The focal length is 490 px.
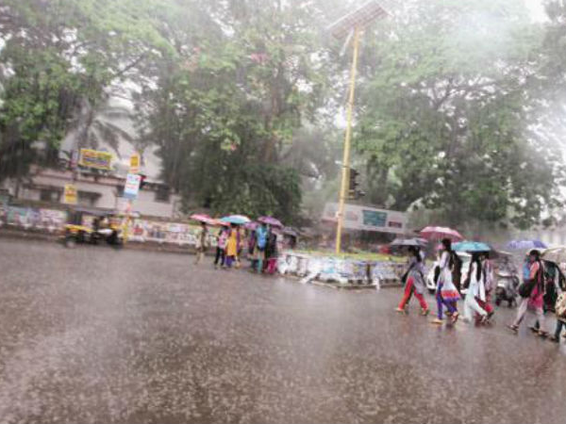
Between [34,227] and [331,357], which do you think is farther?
[34,227]

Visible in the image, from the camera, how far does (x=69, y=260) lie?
14679mm

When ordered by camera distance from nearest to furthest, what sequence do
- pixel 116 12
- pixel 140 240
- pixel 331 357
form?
pixel 331 357
pixel 116 12
pixel 140 240

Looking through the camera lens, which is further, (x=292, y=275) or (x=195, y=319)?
(x=292, y=275)

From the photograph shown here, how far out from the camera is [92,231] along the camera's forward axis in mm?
21806

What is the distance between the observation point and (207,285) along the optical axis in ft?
40.3

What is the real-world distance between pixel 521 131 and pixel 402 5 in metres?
10.2

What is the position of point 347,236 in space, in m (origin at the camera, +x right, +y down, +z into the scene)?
(4.59, 1.70, 34.64)

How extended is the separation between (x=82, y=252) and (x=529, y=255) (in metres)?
14.7

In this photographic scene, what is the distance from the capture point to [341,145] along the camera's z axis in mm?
34559

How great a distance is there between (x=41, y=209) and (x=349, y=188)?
1619cm

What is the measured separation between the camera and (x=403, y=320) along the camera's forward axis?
32.9 ft

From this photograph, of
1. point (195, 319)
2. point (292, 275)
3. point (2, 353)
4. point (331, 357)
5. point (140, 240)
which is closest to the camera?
point (2, 353)

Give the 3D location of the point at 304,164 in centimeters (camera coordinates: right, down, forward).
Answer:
(171, -378, 3903)

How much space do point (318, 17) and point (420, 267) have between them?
2056cm

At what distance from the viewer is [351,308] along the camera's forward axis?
1104cm

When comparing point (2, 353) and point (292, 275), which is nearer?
point (2, 353)

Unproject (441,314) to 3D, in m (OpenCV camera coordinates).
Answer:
(3.35, 2.17, 10.30)

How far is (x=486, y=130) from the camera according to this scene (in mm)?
25913

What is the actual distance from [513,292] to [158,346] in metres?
13.7

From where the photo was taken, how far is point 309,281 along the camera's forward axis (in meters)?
16.1

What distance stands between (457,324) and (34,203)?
21.6 metres

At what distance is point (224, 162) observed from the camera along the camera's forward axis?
30889 mm
